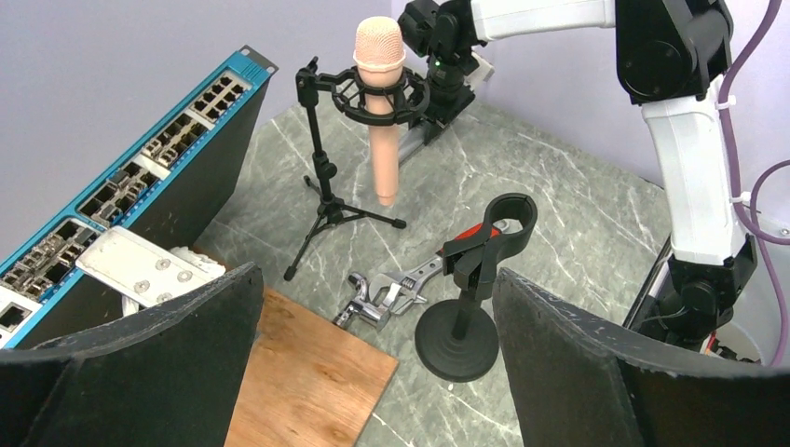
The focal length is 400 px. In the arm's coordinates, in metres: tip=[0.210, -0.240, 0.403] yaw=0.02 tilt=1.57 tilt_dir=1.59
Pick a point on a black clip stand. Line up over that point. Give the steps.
Black clip stand: pixel (456, 337)
Where the gripper would land: below the image
Error right in the image ≈ 0.092 m
Error up in the image ≈ 0.136 m
Image right, in the arm's axes = (cos(yaw), sin(yaw)) = (cos(0.02), sin(0.02)) = (1.000, 0.020)
Image up, in the arm's axes = (-sin(yaw), cos(yaw)) = (-0.020, 1.000)
Move = error right × image right + error up × image up = 0.092 × (1.000, 0.020) + 0.136 × (-0.020, 1.000) = (0.089, 0.138) m
New position = tip + move = (0.210, -0.240) + (0.089, 0.138) = (0.299, -0.102) m
Distance to move = √(0.089² + 0.138²) = 0.164 m
Already lined up (within 0.02 m)? 0.164 ≥ 0.02, so no
